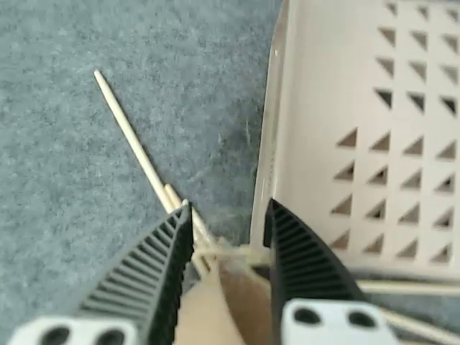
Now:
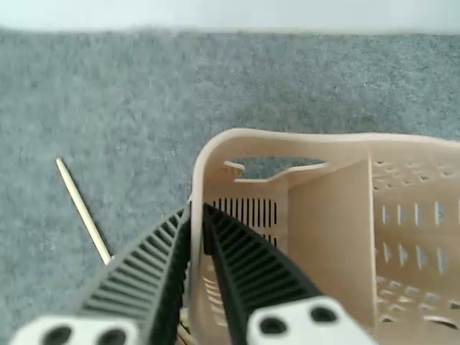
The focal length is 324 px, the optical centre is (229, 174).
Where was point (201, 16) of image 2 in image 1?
out of view
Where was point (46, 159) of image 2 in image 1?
[82, 70]
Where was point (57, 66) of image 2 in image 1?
out of view
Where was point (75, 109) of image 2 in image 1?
[110, 9]
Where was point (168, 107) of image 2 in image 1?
[221, 2]
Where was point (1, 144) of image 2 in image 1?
[31, 55]
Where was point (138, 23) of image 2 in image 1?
out of view
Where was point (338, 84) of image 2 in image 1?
out of view
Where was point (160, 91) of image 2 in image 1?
out of view
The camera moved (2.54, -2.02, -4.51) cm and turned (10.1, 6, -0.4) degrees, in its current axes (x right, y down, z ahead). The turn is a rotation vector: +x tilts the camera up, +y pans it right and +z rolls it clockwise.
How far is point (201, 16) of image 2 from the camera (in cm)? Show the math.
Same point in image 1: out of view, so can't triangulate
Estimated depth ≈ 31.9 cm
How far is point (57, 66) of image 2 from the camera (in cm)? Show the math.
Same point in image 1: out of view, so can't triangulate
Estimated depth ≈ 29.7 cm
